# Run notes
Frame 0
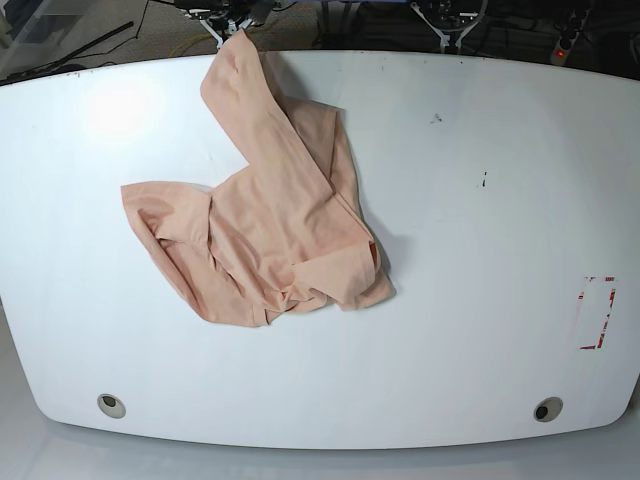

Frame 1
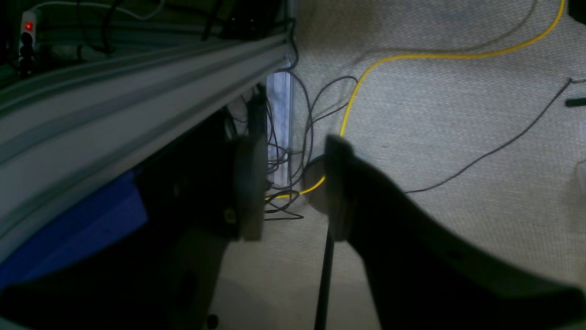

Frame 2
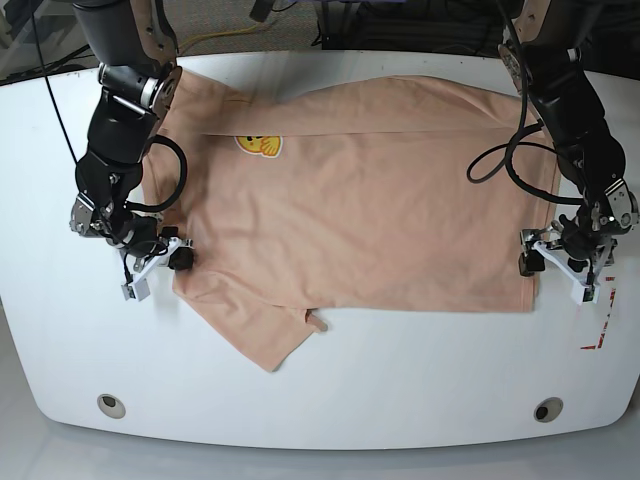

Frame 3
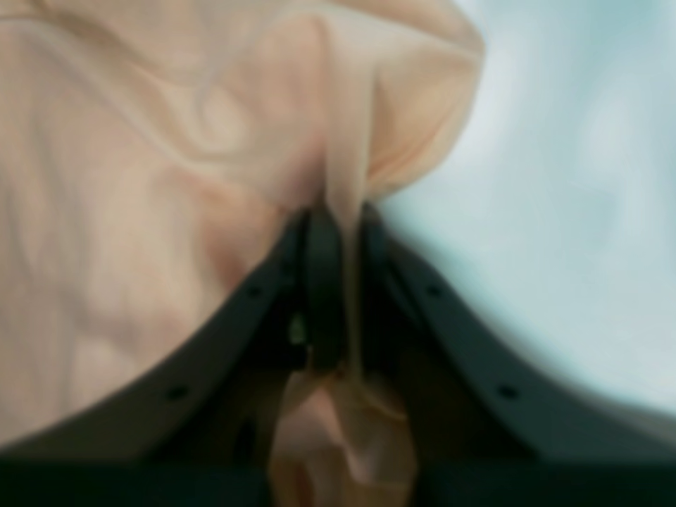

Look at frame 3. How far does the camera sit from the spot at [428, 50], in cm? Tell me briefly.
11.0 centimetres from the camera.
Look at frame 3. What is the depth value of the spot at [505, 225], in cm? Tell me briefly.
Close to 11.9 centimetres.
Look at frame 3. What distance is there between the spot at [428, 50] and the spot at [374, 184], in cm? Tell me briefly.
I get 4.1 centimetres.
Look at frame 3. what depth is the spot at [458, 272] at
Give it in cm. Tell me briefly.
Around 12.5 centimetres.
